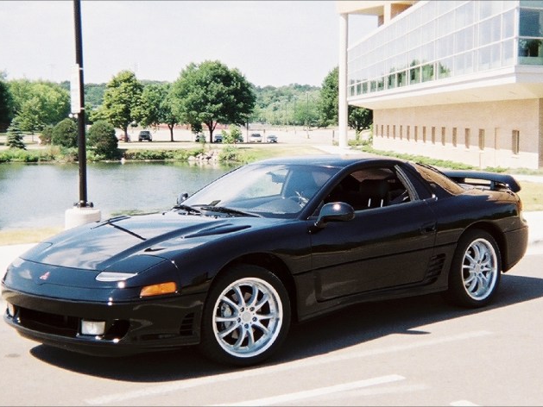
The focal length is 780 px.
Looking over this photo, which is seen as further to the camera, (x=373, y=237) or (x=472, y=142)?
(x=472, y=142)

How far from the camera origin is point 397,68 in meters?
51.7

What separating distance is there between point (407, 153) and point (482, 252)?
49.8m

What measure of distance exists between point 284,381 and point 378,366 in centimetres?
75

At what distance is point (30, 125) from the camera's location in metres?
56.9

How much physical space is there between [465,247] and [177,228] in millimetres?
2817

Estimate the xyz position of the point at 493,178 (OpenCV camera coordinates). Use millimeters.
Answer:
(2388, -265, 8393)

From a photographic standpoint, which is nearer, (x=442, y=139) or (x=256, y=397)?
(x=256, y=397)

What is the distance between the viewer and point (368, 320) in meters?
6.79

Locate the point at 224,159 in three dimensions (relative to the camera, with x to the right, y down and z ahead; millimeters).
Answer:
(-4113, -3853, 67950)

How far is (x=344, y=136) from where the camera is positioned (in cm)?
7209

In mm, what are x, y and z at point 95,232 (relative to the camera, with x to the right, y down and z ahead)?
(-1332, 219, 5948)

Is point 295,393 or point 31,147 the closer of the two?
point 295,393

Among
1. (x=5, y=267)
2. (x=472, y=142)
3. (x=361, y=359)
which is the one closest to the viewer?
(x=361, y=359)

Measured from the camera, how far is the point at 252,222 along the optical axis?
19.2 ft

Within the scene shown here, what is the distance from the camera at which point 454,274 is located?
697 cm

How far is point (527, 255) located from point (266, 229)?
607cm

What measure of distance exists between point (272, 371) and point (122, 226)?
1.70 metres

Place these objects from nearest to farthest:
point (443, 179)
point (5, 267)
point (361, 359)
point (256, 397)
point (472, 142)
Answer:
1. point (256, 397)
2. point (361, 359)
3. point (443, 179)
4. point (5, 267)
5. point (472, 142)

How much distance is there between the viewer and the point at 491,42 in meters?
33.8

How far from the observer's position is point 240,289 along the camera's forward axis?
5414mm

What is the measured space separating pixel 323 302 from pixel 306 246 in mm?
452

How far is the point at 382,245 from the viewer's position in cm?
630
